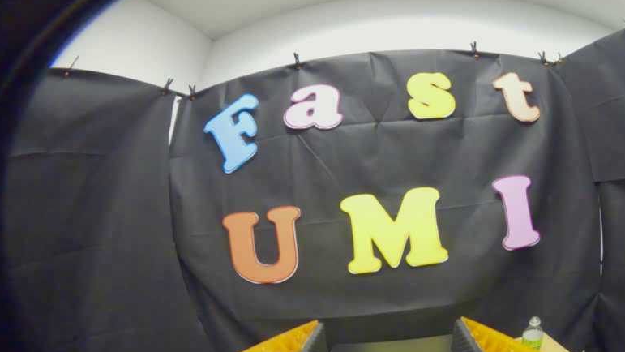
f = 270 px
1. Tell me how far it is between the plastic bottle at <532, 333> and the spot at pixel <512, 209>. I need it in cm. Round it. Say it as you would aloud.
fifty-three centimetres
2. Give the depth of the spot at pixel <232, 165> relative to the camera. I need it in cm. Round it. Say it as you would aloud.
one hundred six centimetres
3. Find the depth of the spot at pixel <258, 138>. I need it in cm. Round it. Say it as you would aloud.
one hundred eight centimetres
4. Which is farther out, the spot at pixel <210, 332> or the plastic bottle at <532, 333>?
the spot at pixel <210, 332>
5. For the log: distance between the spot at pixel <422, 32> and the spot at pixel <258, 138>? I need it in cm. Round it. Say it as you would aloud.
one hundred four centimetres
